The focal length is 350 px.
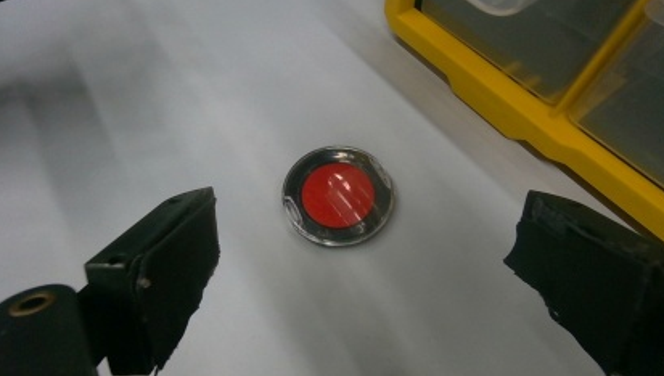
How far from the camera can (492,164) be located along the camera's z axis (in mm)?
207

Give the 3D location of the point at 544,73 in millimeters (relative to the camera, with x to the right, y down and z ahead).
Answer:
(114, -62, 186)

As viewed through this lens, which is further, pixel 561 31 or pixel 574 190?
pixel 574 190

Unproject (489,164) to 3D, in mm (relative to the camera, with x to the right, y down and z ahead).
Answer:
(94, -14, 207)

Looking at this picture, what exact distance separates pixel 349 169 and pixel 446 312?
0.09m

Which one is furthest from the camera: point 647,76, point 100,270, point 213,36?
point 213,36

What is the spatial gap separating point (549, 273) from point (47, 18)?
40.6 centimetres

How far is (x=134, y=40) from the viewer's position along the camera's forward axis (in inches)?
11.00

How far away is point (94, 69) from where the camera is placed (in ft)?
0.87

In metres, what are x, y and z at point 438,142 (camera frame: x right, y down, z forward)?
(0.066, -0.028, 0.217)

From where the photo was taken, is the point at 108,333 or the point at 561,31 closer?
the point at 108,333

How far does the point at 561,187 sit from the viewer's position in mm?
198

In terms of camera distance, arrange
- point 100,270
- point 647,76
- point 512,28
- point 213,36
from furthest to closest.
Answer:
point 213,36 > point 512,28 > point 647,76 > point 100,270

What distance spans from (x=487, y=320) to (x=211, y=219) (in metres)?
0.14

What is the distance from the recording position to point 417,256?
0.18m

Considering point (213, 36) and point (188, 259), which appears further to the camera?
point (213, 36)

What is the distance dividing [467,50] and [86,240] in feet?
0.83

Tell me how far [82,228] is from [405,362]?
0.628 ft

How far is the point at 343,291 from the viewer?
17.6 cm

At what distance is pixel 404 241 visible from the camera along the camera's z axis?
187 millimetres

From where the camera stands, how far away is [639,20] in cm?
13.8

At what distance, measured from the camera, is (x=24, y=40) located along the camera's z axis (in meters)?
0.29

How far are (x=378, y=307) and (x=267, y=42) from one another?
0.692 feet
